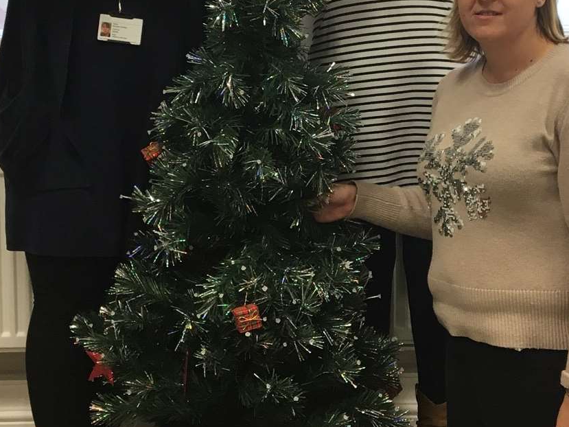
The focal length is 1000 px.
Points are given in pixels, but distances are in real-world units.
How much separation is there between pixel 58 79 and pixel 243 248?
1.52 ft

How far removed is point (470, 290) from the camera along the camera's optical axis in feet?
5.16

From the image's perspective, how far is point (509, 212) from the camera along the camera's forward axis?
1.53 meters

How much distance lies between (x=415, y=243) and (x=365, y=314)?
17 centimetres

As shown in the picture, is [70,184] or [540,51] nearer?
[540,51]

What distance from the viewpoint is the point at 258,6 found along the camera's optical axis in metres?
1.67

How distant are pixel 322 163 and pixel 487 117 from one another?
313 millimetres

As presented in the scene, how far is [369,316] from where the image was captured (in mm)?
2026

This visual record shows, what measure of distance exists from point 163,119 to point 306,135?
0.26m

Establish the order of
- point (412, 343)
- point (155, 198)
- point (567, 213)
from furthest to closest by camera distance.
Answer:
point (412, 343)
point (155, 198)
point (567, 213)

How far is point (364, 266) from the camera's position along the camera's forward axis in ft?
6.24

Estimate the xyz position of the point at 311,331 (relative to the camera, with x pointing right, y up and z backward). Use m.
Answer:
(0.05, -0.20, -1.70)

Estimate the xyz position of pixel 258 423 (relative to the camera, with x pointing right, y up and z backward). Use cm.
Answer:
(-5, -37, -180)

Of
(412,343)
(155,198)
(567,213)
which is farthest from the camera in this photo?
(412,343)

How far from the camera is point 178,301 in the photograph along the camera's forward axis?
1.75 metres

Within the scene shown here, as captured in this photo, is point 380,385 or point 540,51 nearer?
point 540,51

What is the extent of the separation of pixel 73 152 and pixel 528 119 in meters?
0.83

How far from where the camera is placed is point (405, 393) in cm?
238

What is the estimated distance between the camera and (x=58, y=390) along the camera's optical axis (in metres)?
1.93

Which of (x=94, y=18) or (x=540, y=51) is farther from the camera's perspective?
(x=94, y=18)

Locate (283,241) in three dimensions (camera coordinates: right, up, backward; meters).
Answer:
(0.00, -0.05, -1.74)

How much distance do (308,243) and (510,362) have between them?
42cm

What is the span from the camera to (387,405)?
1817mm
